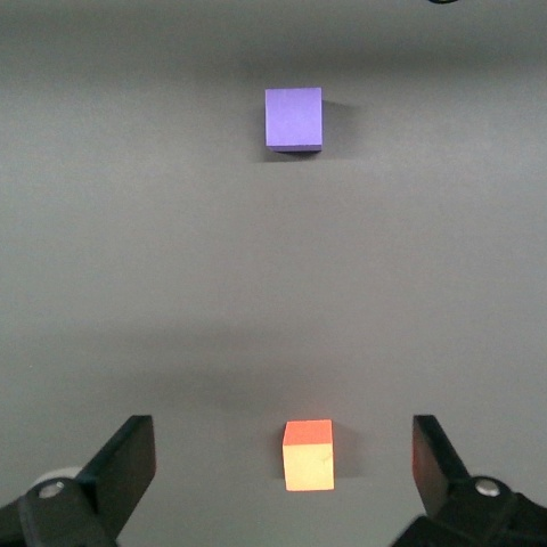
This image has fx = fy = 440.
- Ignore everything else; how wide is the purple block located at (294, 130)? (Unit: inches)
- 2.4 inches
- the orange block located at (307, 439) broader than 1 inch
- yes
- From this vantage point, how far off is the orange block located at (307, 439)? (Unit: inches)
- 21.8 inches
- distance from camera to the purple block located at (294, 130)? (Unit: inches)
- 19.0 inches
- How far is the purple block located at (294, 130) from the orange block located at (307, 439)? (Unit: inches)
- 14.7 inches
